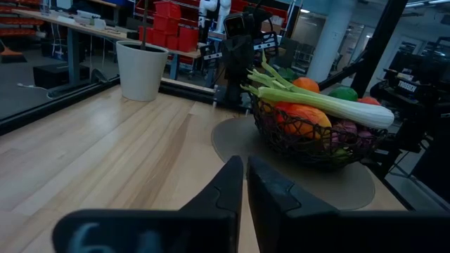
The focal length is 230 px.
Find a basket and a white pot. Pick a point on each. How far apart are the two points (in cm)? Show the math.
Basket: at (325, 148), depth ~ 43.6 cm
White pot: at (141, 63), depth ~ 56.7 cm
Offset in the image plane ~ 45.0 cm
Depth offset = 56.7 - 43.6 = 13.1 cm
Straight-line distance = sqrt(offset in the image plane**2 + depth offset**2) = sqrt(45.0**2 + 13.1**2) = 46.9 cm
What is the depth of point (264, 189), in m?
0.08
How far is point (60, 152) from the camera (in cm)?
35.6
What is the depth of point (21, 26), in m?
3.33
